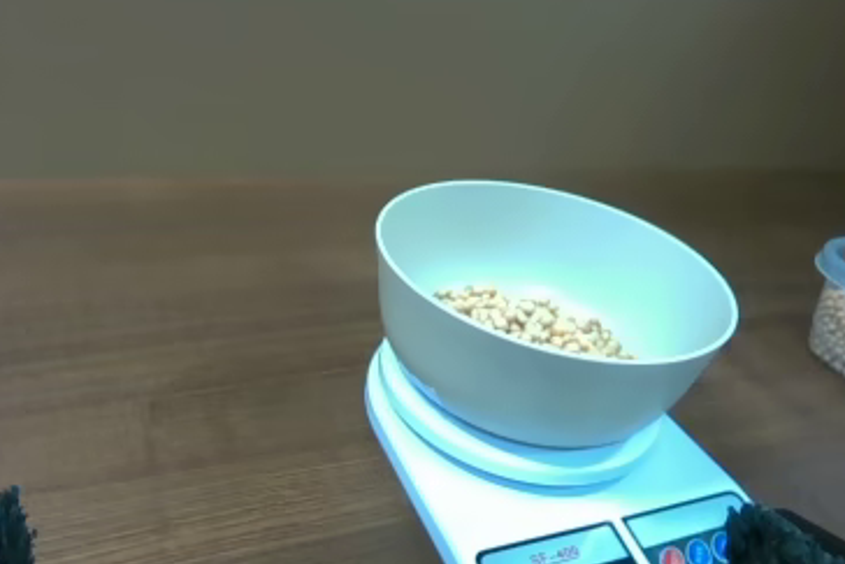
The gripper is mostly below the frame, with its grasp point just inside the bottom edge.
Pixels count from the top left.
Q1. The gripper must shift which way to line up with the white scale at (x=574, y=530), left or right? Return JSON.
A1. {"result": "right"}

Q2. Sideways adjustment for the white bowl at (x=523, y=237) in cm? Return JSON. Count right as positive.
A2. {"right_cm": 7.0}

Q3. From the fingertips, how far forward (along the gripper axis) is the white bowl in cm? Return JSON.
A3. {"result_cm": 32.0}

